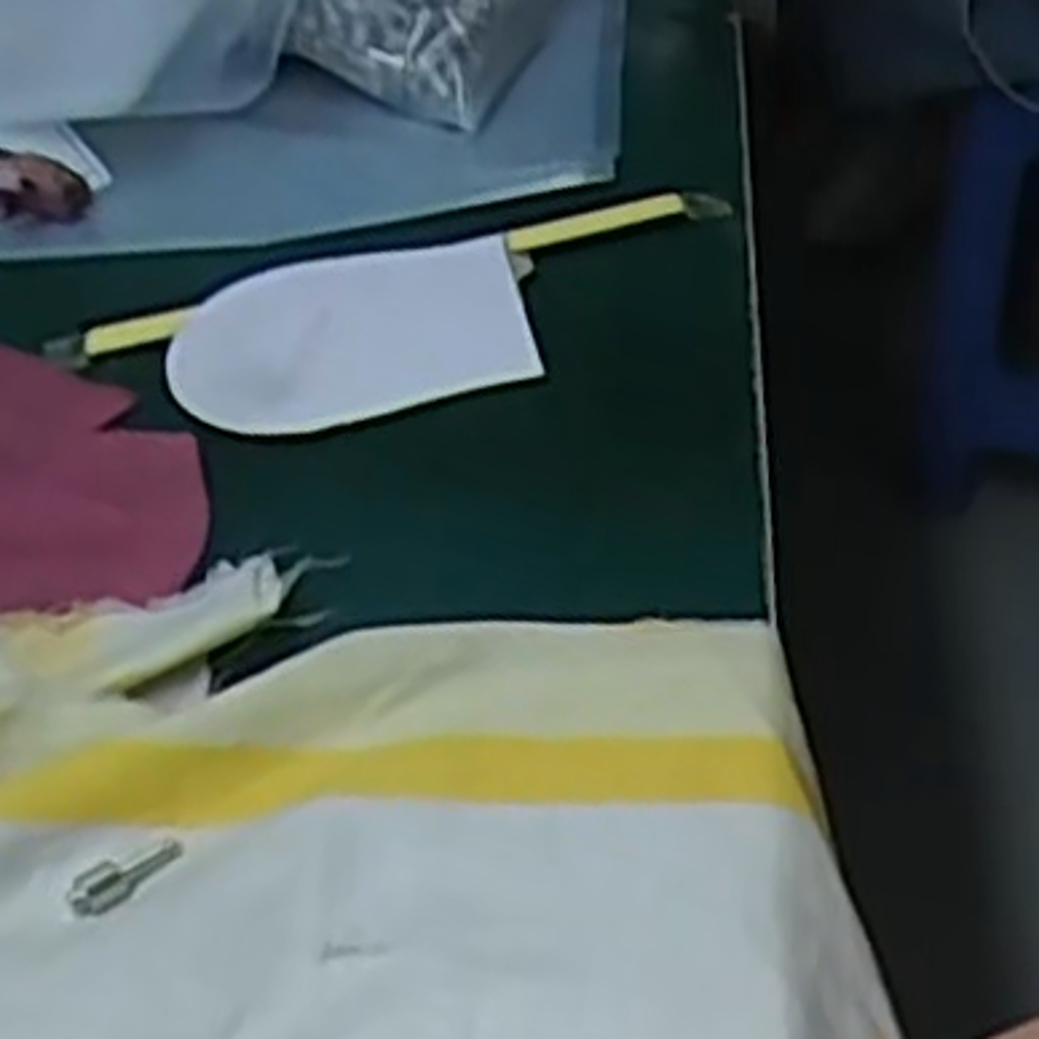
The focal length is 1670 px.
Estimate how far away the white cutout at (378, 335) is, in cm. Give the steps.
Edge pixels: (167, 383), (521, 295)
Actual size ≈ 10.3 cm
Apparent size = √((521 − 167)² + (383 − 295)²) = 365 px
Depth = focal length × actual size ÷ apparent size = 1670 × 10.3 ÷ 365 = 47.1 cm
